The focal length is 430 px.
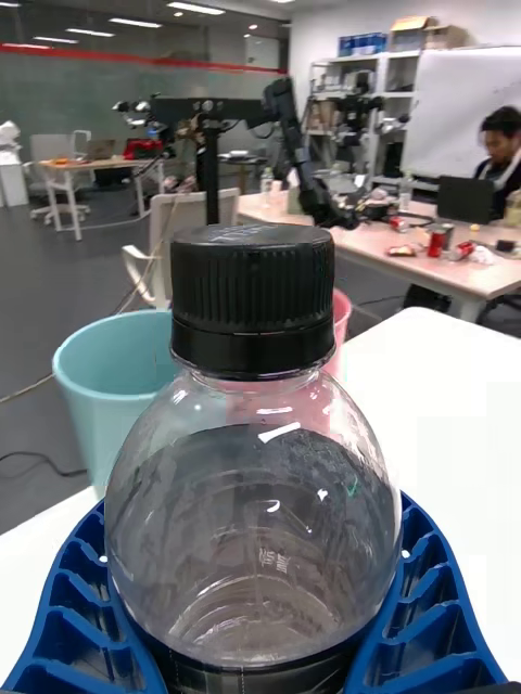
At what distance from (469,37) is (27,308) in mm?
6784

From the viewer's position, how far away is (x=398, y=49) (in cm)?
621.2

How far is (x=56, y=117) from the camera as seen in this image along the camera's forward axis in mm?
6020

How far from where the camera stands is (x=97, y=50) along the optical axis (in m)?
6.095

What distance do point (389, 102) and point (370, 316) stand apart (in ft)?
18.030

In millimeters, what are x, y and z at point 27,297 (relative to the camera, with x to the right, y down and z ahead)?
(-1715, -387, 3153)

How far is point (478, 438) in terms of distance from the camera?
0.611 meters

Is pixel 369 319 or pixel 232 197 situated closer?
pixel 232 197

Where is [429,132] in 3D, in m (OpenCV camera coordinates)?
(2.396, -3.032, 5.897)

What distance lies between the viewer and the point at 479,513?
493mm

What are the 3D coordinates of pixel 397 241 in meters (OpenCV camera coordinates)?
(0.615, -0.476, 1.864)

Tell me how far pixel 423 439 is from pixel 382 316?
2436mm

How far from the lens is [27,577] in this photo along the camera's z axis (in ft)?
1.420

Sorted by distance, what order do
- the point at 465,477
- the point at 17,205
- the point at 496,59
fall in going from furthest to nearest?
1. the point at 17,205
2. the point at 496,59
3. the point at 465,477

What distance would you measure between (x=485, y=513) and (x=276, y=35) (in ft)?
29.407

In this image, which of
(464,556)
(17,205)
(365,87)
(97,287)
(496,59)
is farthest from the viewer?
(17,205)

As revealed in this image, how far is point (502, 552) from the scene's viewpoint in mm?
445

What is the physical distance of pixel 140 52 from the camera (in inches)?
254.01

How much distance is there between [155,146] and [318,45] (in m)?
4.668

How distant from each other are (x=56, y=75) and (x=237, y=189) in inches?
223.91

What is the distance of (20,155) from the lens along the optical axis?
19.263ft

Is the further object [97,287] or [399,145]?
[399,145]

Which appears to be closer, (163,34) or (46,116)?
(46,116)
